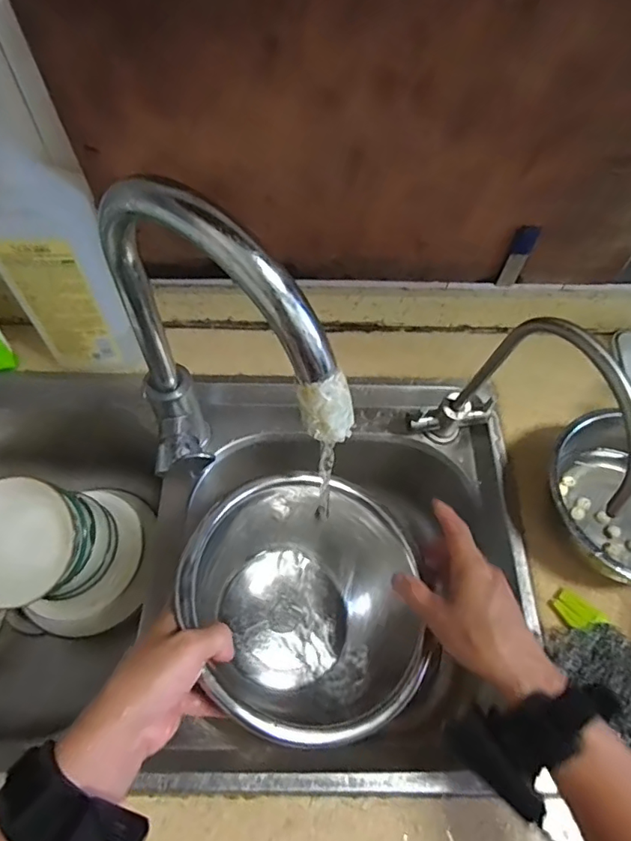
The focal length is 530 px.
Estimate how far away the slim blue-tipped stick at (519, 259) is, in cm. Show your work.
Endpoints: (531, 225), (504, 286)
Physical size ≈ 6.3 cm
Apparent size = sqrt((531 - 504)^2 + (286 - 225)^2) = 67 px
Depth = focal length * physical size / apparent size = 530 * 6.3 / 67 = 49.8 cm
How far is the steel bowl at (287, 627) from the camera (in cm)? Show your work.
Endpoints: (302, 473), (304, 749)
Physical size ≈ 22.0 cm
Apparent size = sqrt((304 - 302)^2 + (749 - 473)^2) = 276 px
Depth = focal length * physical size / apparent size = 530 * 22.0 / 276 = 42.2 cm
